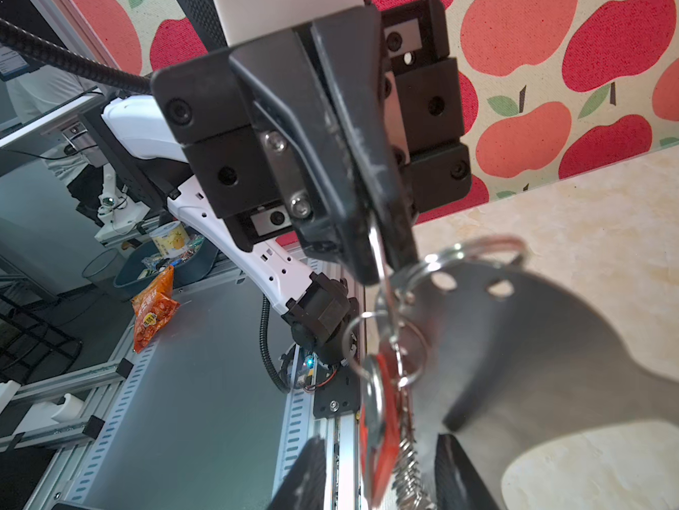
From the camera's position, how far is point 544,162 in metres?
0.681

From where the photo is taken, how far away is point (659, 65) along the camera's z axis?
558 mm

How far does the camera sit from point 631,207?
525 mm

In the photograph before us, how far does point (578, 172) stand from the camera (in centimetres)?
69.2

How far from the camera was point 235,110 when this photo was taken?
119mm

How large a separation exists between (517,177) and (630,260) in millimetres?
296

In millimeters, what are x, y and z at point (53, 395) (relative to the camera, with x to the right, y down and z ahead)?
(-580, 270, 779)

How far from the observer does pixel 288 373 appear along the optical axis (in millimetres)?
586

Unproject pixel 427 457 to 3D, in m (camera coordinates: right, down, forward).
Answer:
(0.028, 0.059, 0.104)

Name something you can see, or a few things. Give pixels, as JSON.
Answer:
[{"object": "red key", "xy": [377, 405]}]

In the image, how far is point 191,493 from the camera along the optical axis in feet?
1.668

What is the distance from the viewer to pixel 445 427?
0.098 meters

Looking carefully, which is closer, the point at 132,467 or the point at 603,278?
the point at 603,278

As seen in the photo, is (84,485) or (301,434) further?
(84,485)

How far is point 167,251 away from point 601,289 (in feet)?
3.015

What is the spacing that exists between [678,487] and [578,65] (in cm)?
60.2

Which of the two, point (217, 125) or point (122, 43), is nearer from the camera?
point (217, 125)

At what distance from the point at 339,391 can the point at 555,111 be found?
617mm
